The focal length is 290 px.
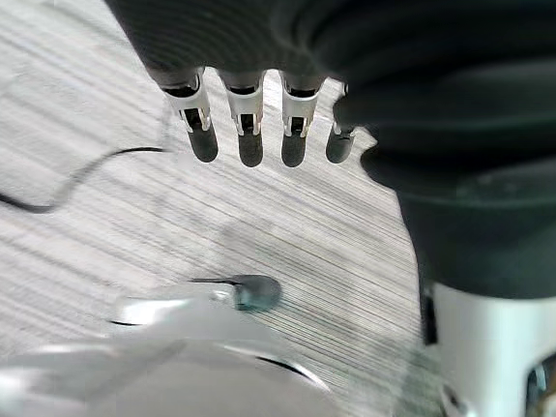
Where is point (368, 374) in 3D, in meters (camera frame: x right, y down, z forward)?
(0.177, 0.323, 0.567)

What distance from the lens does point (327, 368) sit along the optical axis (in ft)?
1.816

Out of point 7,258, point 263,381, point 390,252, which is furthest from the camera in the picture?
point 390,252

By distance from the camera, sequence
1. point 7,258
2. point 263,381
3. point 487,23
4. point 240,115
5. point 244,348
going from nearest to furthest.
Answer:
point 487,23, point 263,381, point 240,115, point 244,348, point 7,258

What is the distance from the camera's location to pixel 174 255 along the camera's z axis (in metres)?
0.532

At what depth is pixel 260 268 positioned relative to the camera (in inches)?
22.16

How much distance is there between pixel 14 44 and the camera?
53.6 centimetres

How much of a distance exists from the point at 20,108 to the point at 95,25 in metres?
0.218

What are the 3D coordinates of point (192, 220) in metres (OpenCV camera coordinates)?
(-0.161, 0.022, 0.551)

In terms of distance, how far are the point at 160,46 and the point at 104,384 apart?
12.7 cm

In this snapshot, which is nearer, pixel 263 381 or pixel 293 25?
pixel 293 25

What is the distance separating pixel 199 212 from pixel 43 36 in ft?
1.465

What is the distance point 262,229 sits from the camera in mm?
578

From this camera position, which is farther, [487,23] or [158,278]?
[158,278]

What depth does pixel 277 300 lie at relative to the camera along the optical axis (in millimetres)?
554

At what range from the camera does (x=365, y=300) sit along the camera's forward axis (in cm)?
59.6

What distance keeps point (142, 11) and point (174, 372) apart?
13.3 centimetres

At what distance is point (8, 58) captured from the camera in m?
0.529

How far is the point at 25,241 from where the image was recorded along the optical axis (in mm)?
482

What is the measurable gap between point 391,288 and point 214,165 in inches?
17.57

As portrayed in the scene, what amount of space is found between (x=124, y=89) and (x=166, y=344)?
561 millimetres

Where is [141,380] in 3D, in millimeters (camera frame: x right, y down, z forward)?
(-56, 70, 119)

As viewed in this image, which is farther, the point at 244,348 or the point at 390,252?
the point at 390,252
